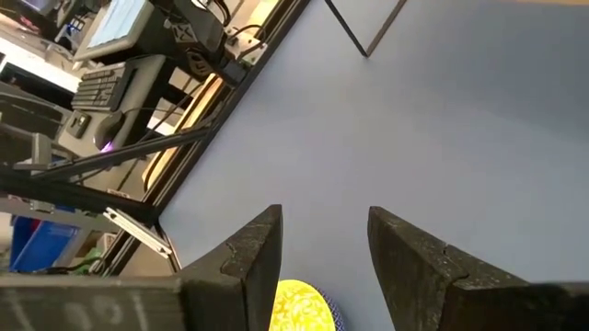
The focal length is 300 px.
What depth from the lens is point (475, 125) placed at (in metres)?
0.34

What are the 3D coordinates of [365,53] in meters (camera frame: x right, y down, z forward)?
(0.108, -0.177, 0.460)

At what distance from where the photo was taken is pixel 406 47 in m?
0.43

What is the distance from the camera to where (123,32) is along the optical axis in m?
0.82

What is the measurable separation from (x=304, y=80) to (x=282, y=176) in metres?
0.18

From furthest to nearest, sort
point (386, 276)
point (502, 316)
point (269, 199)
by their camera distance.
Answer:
point (269, 199)
point (386, 276)
point (502, 316)

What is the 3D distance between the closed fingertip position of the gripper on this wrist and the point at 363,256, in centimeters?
27.5

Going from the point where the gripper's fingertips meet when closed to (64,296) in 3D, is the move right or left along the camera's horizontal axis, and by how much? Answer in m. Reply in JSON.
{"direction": "left", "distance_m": 0.038}

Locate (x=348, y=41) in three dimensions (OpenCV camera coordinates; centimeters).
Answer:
(8.7, -21.2, 49.9)

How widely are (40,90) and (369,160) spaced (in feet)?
5.34

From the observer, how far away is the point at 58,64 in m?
1.37

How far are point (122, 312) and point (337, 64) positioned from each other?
1.661ft

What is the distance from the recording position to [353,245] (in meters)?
0.37

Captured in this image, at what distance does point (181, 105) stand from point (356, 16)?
1.583 ft

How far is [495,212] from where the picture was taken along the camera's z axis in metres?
0.30

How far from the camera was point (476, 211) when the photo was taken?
1.006ft

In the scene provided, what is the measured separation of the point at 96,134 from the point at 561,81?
3.197 ft

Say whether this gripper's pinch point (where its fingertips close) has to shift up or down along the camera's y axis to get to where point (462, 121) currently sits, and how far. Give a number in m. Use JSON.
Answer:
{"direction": "up", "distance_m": 0.072}

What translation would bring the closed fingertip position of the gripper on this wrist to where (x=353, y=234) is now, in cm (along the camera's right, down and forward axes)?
(6.2, 6.7, 26.7)

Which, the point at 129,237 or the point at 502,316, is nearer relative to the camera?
the point at 502,316

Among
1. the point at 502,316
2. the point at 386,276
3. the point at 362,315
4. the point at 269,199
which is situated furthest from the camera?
the point at 269,199

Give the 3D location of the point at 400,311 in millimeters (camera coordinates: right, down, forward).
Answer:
(28, 38, 78)

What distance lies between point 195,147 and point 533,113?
56.8 cm

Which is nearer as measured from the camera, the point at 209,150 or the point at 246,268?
the point at 246,268

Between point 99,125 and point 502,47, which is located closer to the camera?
point 502,47

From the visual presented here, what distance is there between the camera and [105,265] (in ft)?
2.29

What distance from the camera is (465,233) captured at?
1.005 feet
